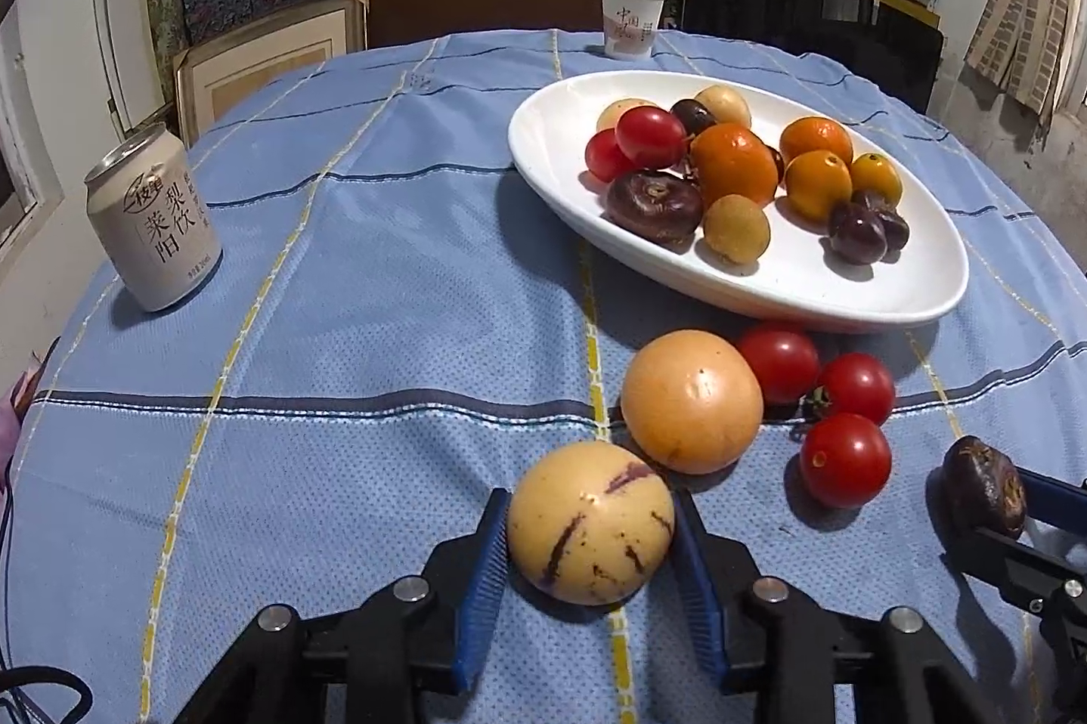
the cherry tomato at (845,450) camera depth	12.0 cm.
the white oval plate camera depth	18.7 cm.
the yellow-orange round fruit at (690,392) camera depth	12.6 cm.
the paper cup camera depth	37.6 cm.
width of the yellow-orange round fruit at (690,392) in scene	4.0 cm.
